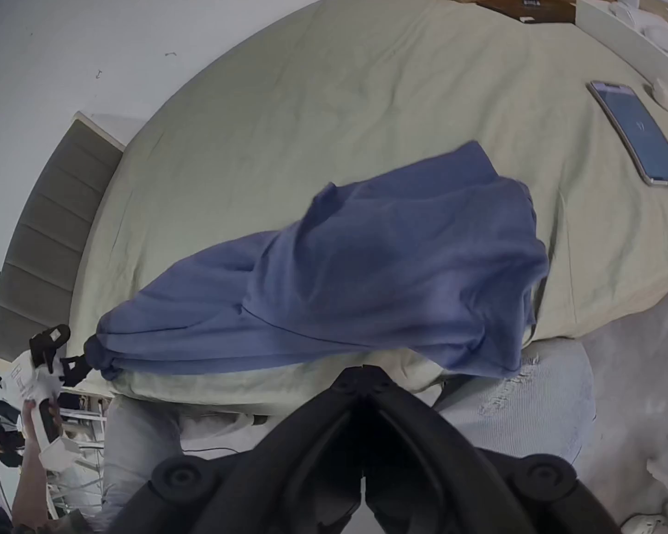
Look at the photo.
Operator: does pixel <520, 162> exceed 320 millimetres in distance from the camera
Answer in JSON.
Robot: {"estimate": false}
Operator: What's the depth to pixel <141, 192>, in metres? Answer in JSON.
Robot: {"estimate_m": 0.529}
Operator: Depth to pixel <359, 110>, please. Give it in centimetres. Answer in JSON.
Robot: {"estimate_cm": 28.3}
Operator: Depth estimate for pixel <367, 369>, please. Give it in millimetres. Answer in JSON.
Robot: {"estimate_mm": 104}
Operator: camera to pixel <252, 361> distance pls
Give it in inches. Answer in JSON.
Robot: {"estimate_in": 8.7}
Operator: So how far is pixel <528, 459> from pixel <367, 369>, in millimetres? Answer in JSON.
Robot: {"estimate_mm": 71}
